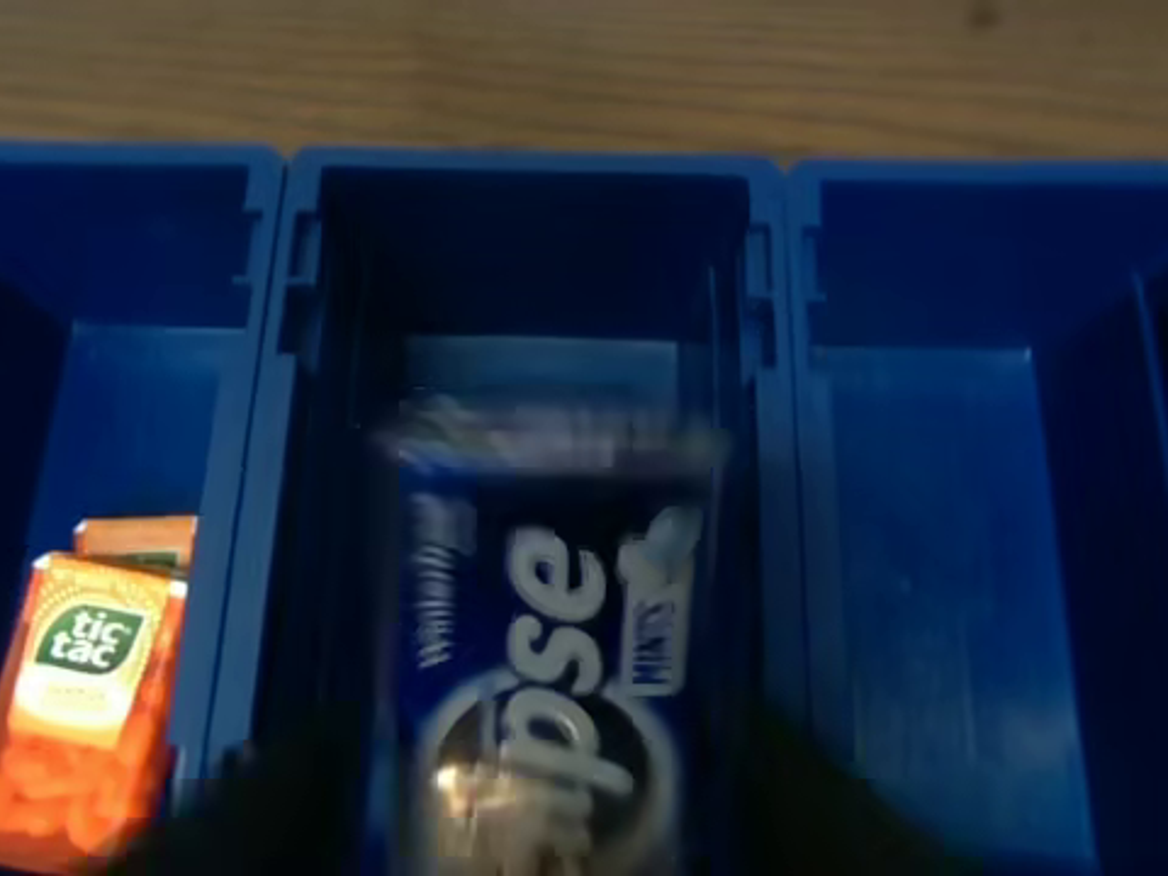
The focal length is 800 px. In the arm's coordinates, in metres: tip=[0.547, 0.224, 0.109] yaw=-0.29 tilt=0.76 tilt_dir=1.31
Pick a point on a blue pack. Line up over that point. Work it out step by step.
Blue pack: pixel (543, 658)
Spot straight below the gripper: (552, 690)
Gap right in the picture: about 0.000 m
Gap up in the picture: about 0.004 m
Picture right, in the arm's axes = (cos(yaw), sin(yaw)) = (cos(-0.29), sin(-0.29)) = (0.958, -0.286)
Picture up, in the arm's axes = (-sin(yaw), cos(yaw)) = (0.286, 0.958)
Move = gap right * picture right + gap up * picture up = 0.000 * (0.958, -0.286) + 0.004 * (0.286, 0.958) = (0.001, 0.004) m
New position = tip + move = (0.547, 0.224) + (0.001, 0.004) = (0.548, 0.228) m
Length of the move = sqrt(0.001^2 + 0.004^2) = 0.004 m
Already lined up (within 0.02 m)? 0.004 < 0.02, so yes
